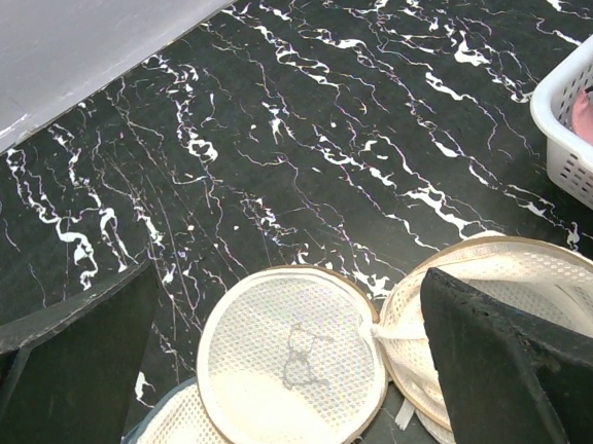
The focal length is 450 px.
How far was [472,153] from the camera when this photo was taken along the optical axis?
444 mm

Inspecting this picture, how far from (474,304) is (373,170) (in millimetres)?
357

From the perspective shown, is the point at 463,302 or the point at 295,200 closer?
the point at 463,302

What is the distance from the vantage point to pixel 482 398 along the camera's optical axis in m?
0.100

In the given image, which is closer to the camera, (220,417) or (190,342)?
(220,417)

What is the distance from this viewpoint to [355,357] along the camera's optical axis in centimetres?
36.6

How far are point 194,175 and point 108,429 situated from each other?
15.55 inches

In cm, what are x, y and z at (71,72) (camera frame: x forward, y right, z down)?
(56.2, -28.7, -19.1)

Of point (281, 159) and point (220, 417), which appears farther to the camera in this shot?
point (281, 159)

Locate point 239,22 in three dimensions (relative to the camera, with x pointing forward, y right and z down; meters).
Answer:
(0.584, -0.075, -0.264)

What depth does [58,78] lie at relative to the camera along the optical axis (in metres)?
0.555

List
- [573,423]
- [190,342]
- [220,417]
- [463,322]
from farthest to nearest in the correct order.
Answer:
[190,342] > [220,417] > [463,322] > [573,423]

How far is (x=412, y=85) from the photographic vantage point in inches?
19.39

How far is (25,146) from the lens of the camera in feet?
1.802

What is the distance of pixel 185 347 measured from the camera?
0.405 metres

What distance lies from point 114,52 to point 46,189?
0.658 feet

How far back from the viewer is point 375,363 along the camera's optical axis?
1.178 feet

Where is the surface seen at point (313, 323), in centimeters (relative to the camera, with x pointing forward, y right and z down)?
(38.4, 1.5, 8.8)

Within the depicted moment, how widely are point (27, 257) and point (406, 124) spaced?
0.431 metres

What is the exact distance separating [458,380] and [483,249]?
218mm

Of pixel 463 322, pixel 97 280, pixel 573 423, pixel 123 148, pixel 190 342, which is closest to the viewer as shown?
pixel 573 423

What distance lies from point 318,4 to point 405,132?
23.2 cm

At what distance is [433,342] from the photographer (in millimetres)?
134
